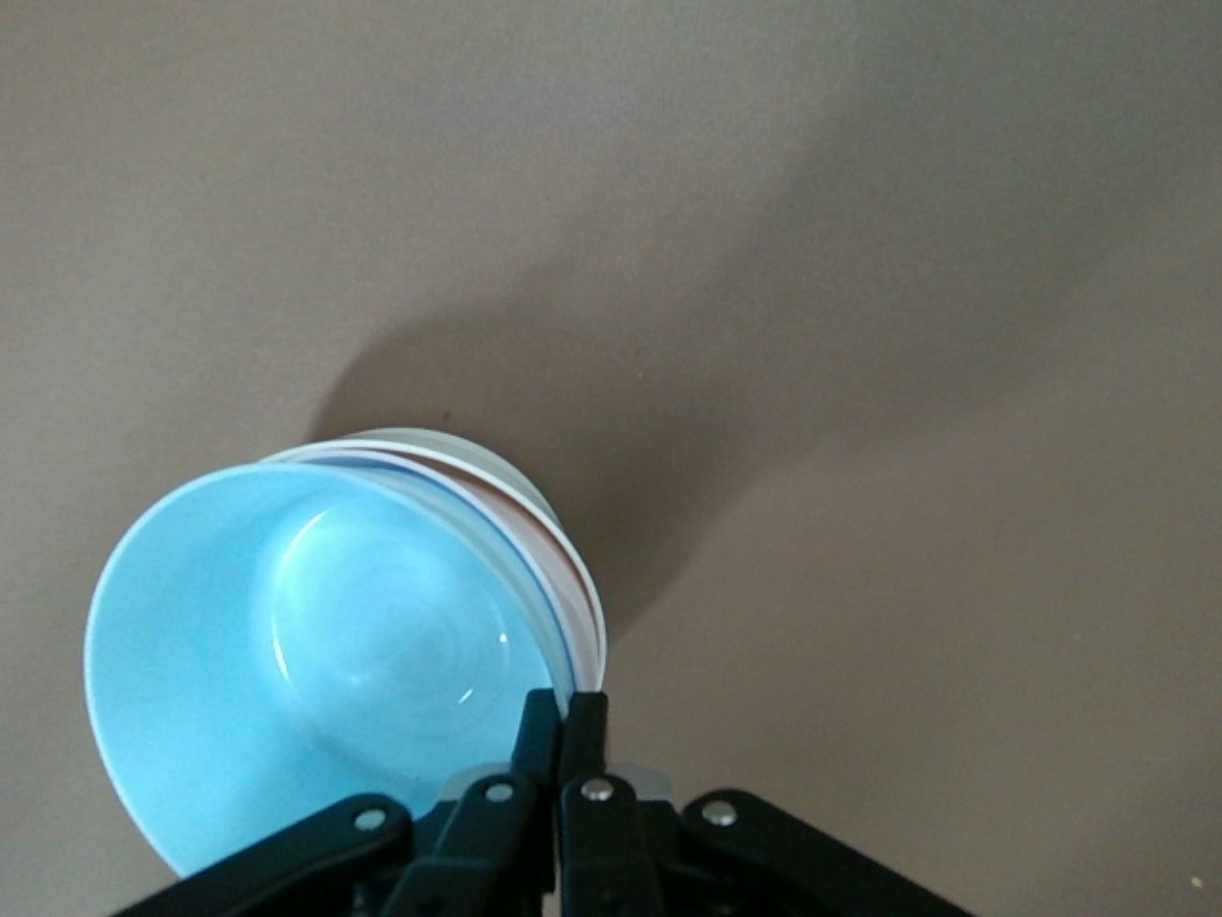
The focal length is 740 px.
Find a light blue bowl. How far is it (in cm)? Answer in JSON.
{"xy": [312, 635], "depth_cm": 20.9}
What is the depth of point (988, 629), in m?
0.25
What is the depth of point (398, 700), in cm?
21.3
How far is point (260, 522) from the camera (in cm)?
19.2
